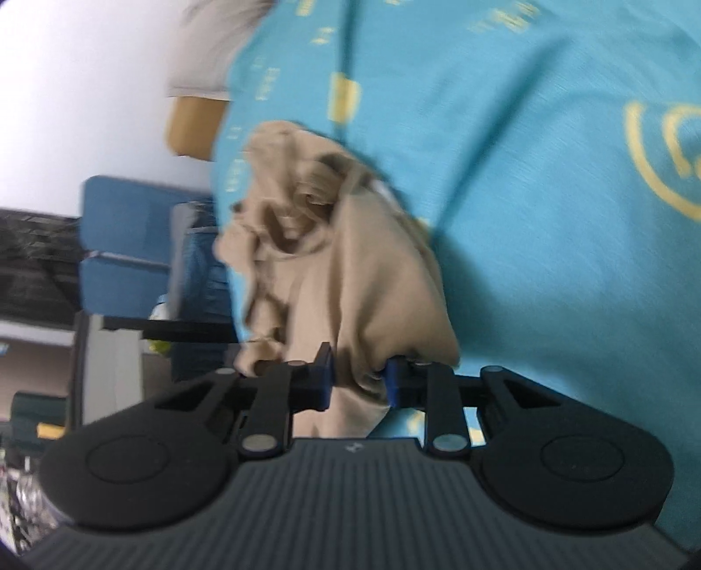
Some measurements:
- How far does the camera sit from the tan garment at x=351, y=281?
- 0.144m
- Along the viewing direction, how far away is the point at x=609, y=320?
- 0.109m
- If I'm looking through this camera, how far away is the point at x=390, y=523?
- 0.038m
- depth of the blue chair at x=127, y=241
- 1.152m
